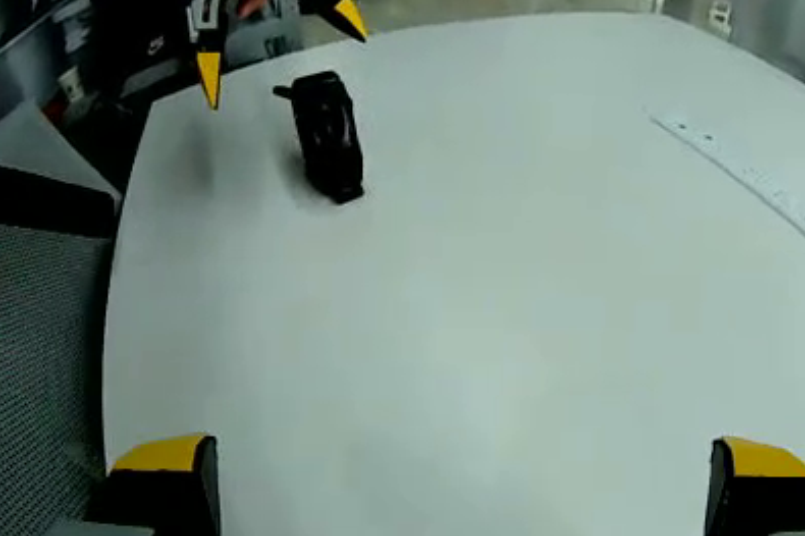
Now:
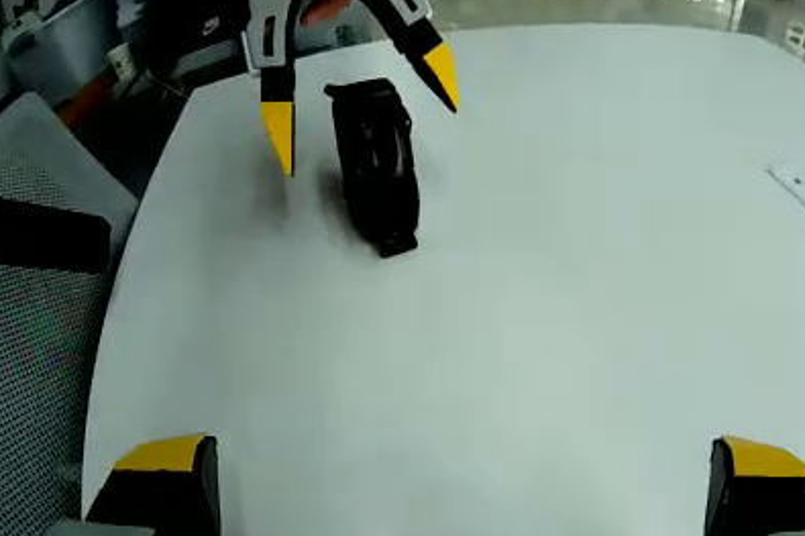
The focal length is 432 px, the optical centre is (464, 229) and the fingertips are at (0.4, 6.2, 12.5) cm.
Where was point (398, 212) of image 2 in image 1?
[348, 169]
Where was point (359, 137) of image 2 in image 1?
[317, 110]
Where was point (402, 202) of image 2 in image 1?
[350, 164]
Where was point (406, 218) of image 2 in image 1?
[354, 173]
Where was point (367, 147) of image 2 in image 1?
[323, 119]
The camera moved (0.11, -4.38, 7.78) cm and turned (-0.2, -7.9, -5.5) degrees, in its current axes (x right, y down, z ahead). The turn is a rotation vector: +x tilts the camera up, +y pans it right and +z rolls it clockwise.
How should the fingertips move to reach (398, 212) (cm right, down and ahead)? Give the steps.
In image 1: (348, 169)
Lens distortion: small
Without the rotation = (348, 169) rotated by (0.2, 7.9, 5.5) degrees = (416, 161)
Disparity in y = 161 - 212 = -51 px
Pixels from centre = 161 - 229 = -68 px
Depth = (focal length * move down - pixels from centre * move ahead) / disparity = (432 * (-4.38) - (-68) * 7.78) / (-51) = (-1892.16 - (-529.04)) / (-51) = -1363.12 / (-51) = 26.7 cm
Right of the camera = (x - centre x) * depth / focal length = (398 - 464) * 26.7 / 432 = -4.1 cm
Down from the camera = (y - centre y) * depth / focal length = (212 - 229) * 26.7 / 432 = -1.1 cm
Offset = (right, down, depth) - fingertips = (-4.1, -1.1, 26.7) - (0.4, 6.2, 12.5) = (-4.5, -7.3, 14.2) cm
Between the fingers? no
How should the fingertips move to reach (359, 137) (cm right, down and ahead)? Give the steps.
In image 1: (317, 110)
Lens distortion: too large to triangulate
Depth by eye ~ 25.6 cm
Right of the camera ~ -6.5 cm
Down from the camera ~ -5.7 cm
Offset = (right, down, depth) - fingertips = (-6.5, -5.7, 25.6) - (0.4, 6.2, 12.5) = (-6.9, -11.9, 13.1) cm
Between the fingers? no
